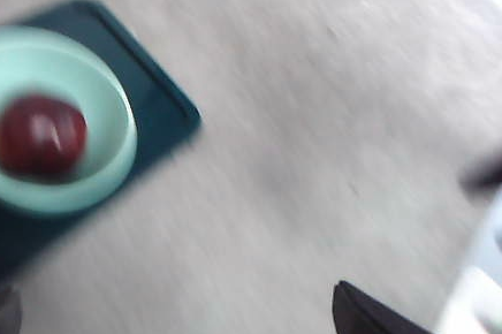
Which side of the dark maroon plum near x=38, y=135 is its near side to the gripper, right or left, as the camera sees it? right
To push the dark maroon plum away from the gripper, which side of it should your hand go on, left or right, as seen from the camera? right
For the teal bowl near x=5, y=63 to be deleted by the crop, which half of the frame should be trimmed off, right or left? left
